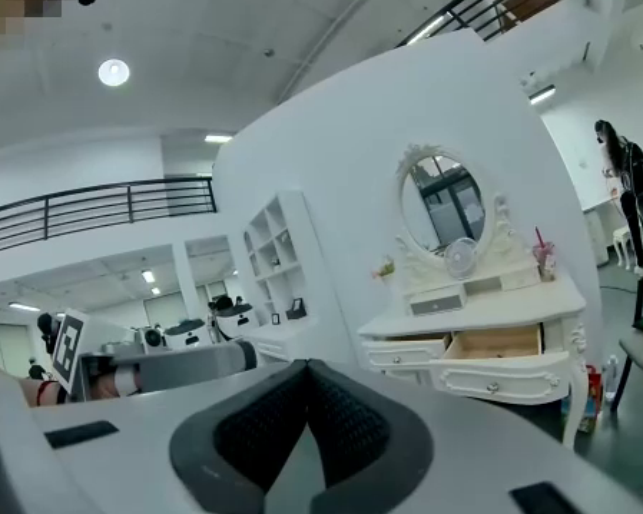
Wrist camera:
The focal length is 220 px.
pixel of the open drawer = (499, 344)
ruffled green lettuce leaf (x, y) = not found
